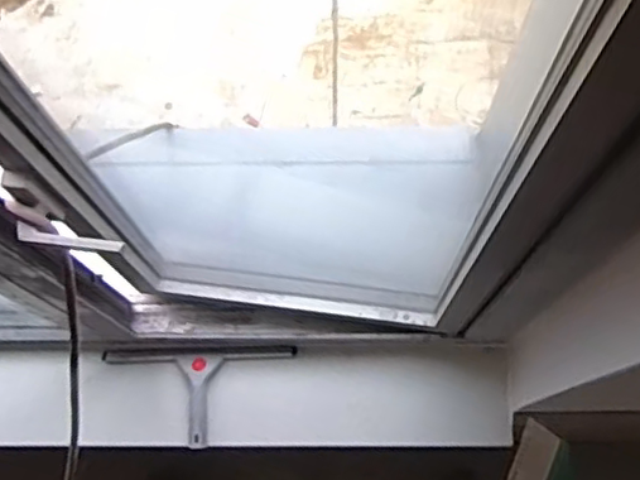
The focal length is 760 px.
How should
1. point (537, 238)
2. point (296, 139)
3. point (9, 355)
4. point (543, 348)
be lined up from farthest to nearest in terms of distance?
1. point (296, 139)
2. point (9, 355)
3. point (543, 348)
4. point (537, 238)

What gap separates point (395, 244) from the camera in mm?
1523

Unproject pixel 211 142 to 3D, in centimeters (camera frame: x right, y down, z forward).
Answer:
(-23.4, -21.1, 163.5)

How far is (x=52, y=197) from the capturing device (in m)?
0.878

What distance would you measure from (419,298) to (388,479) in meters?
0.964

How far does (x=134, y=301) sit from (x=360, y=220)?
0.473 m

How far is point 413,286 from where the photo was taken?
4.940ft

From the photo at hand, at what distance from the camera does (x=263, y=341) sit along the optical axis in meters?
1.419

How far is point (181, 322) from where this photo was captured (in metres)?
1.413

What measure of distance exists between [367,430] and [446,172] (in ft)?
1.750

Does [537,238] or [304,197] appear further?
[304,197]

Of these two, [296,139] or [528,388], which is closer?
[528,388]

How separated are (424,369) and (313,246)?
13.09 inches

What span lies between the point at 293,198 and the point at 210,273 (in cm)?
27.7

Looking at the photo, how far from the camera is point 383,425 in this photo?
1.502 metres

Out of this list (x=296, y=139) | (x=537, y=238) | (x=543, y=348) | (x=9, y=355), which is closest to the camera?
(x=537, y=238)

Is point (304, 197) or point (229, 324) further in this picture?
point (304, 197)

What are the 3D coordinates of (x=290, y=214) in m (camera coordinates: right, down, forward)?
(-0.060, -0.053, 1.561)

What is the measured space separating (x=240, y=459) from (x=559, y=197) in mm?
1487

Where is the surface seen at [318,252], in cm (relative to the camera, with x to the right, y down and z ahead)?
(-0.2, 2.5, 155.4)

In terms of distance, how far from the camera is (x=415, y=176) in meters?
1.521

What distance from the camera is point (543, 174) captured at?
2.126ft

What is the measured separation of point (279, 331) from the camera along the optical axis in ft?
4.565
